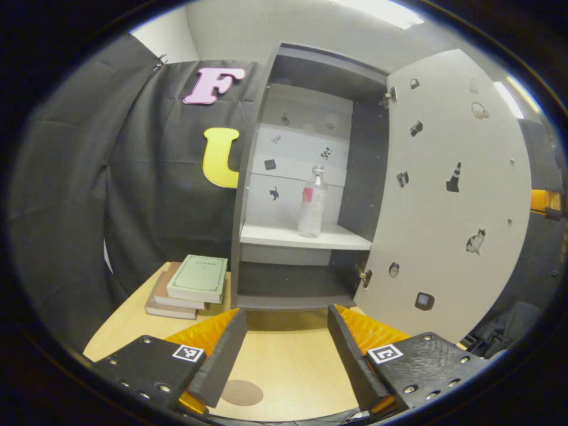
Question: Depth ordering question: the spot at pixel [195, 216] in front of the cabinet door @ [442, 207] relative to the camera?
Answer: no

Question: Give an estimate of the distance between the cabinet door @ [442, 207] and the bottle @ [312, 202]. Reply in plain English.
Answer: Best guess: 30.5 cm.

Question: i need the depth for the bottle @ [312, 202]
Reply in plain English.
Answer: About 46.8 cm from the camera.

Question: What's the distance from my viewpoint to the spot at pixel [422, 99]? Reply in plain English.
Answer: About 26.7 cm.

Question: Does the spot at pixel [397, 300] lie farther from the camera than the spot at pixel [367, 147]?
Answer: no

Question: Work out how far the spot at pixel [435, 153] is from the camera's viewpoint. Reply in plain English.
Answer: Depth: 26.5 cm.

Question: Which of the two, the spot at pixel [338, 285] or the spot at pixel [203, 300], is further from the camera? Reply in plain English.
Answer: It would be the spot at pixel [338, 285].

